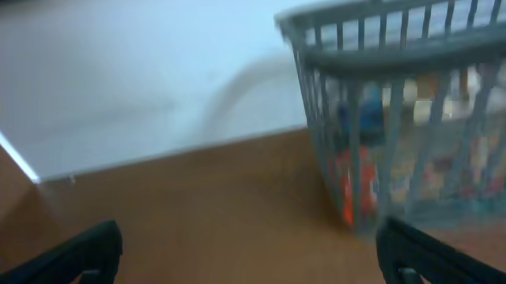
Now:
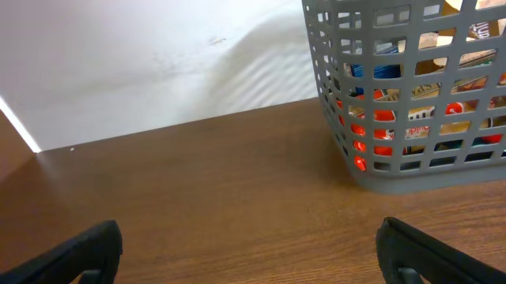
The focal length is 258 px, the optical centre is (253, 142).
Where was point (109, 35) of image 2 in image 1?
[107, 73]
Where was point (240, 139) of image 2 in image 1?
[237, 172]
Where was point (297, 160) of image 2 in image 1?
[291, 198]
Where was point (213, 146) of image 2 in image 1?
[212, 179]
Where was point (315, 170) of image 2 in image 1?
[308, 210]
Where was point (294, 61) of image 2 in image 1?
[286, 93]
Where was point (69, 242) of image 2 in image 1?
on the gripper
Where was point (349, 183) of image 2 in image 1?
[339, 225]
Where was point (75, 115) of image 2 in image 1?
[74, 146]
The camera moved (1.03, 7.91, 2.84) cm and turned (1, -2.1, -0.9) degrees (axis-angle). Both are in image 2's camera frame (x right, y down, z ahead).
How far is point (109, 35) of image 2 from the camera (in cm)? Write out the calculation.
Match in image 1: (107, 73)
Lens distortion: small
With the camera's turn undone = (107, 73) rotated by (-1, 2.1, 0.9) degrees = (121, 77)
Shift in y = 77 − 35 = 42 px
Pixels from centre = 77 − 142 = -65 px
Depth = (focal length × move down − pixels from centre × move ahead) ÷ shift = (258 × 7.91 − (-65) × 2.84) ÷ 42 = (2040.78 − (-184.6)) ÷ 42 = 2225.38 ÷ 42 = 53.0 cm
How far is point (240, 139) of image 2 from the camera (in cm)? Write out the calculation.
Match in image 1: (237, 172)
Lens distortion: small
With the camera's turn undone = (237, 172) rotated by (-1, 2.1, 0.9) degrees = (246, 176)
Shift in y = 176 − 139 = 37 px
Pixels from centre = 176 − 142 = 34 px
Depth = (focal length × move down − pixels from centre × move ahead) ÷ shift = (258 × 7.91 − 34 × 2.84) ÷ 37 = (2040.78 − 96.56) ÷ 37 = 1944.22 ÷ 37 = 52.5 cm
